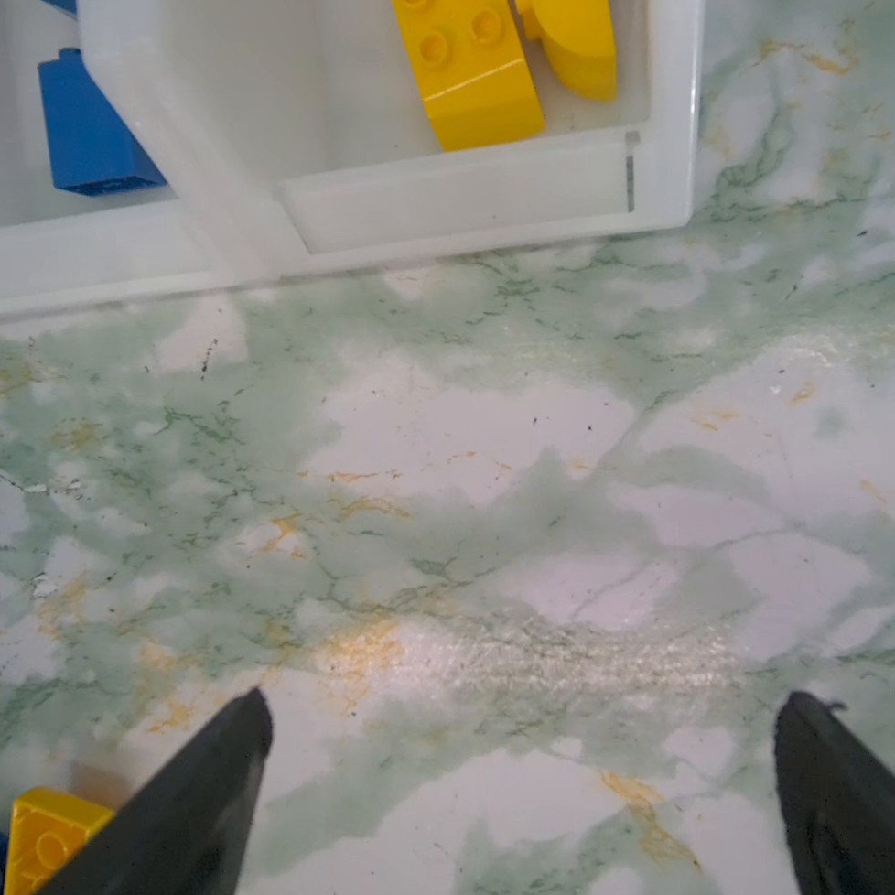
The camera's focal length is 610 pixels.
Input: If you faced the camera, which of your ears, left or right, would be nearer to the blue brick near (98, 155)?
Output: right
Input: Is the gripper's left side, from the camera's view, the side facing the blue brick near (98, 155)?
Output: yes
Input: Because of the translucent white plastic bin near (244, 52), which side of the frame is the safe lane, left or right?
Output: right
